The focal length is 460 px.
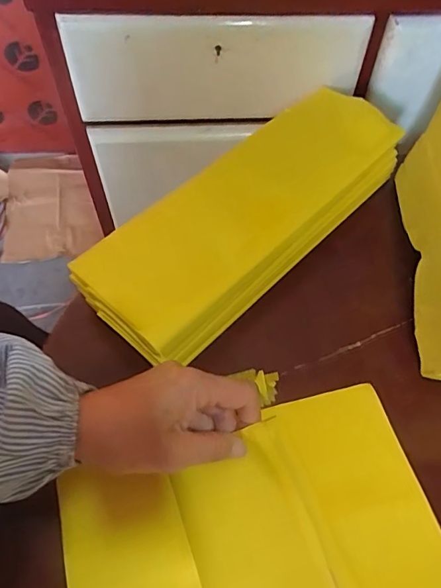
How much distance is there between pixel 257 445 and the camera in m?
0.335

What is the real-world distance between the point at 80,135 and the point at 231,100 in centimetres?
20.4

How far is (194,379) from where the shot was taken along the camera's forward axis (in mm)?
317

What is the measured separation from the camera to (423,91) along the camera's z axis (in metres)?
0.552

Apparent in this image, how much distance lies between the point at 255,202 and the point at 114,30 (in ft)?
0.813

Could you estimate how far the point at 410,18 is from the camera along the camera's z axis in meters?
0.488

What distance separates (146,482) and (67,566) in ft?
0.249

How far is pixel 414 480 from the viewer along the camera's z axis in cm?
35.7

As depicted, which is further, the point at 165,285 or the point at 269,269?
the point at 269,269

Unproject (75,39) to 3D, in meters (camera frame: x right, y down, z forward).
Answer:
(-0.154, -0.271, 0.490)

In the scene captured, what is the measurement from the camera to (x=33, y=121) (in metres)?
1.169

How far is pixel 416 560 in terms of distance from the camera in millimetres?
331

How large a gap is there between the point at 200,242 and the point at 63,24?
0.284 metres

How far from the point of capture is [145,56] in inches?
20.10

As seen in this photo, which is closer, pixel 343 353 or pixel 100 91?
pixel 343 353

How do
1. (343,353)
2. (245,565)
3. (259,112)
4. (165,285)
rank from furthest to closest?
1. (259,112)
2. (343,353)
3. (165,285)
4. (245,565)

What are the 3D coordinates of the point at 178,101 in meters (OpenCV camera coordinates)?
(-0.051, -0.234, 0.562)

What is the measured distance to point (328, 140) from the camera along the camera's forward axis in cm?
48.0

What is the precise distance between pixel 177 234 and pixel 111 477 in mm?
205

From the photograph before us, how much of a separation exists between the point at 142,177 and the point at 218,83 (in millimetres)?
179

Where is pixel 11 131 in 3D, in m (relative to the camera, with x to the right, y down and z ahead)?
(-0.541, -0.421, 1.193)

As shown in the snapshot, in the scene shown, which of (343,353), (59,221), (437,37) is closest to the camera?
(343,353)
